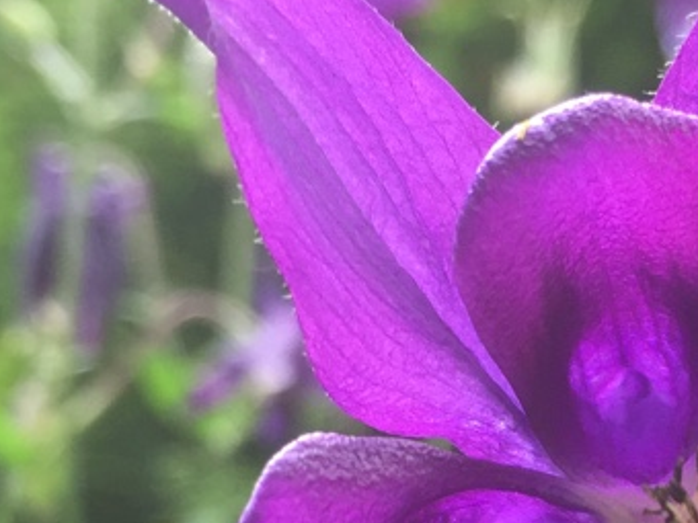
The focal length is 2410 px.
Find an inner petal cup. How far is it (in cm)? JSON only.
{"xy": [606, 282], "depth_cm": 10.1}
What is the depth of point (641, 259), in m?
0.100
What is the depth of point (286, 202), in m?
0.097
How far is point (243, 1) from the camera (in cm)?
9.7
